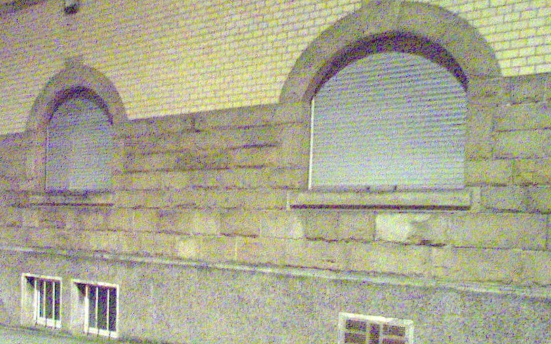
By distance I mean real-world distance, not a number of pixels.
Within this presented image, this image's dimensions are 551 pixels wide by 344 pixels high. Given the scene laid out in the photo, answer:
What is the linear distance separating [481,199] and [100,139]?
532 centimetres

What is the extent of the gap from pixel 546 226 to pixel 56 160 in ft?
22.4

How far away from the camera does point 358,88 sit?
7124 mm

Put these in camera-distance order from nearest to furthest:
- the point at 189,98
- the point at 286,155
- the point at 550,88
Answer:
1. the point at 550,88
2. the point at 286,155
3. the point at 189,98

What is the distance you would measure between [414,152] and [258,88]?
188 cm

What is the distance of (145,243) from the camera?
8.24 meters

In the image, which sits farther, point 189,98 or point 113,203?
point 113,203

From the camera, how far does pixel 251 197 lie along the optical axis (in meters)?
7.45

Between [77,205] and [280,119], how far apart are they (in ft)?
11.5

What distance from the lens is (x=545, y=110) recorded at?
5922 mm

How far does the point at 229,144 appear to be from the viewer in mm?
7660

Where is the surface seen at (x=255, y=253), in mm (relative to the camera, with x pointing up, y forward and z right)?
(-888, 7388, -229)

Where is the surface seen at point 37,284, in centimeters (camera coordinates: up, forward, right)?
(-168, 964, -367)

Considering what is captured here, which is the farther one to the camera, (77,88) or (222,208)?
(77,88)

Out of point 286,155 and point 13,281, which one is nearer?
point 286,155

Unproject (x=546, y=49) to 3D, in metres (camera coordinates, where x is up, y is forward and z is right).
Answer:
(0.98, 6.06, 2.23)

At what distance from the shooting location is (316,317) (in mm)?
6843

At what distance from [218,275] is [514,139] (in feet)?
11.1

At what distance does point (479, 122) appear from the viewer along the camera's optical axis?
6227 mm

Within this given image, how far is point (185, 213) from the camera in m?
7.95

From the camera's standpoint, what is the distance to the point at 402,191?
21.3 ft

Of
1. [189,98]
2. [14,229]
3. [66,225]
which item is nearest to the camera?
[189,98]

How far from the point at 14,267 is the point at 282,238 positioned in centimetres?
489
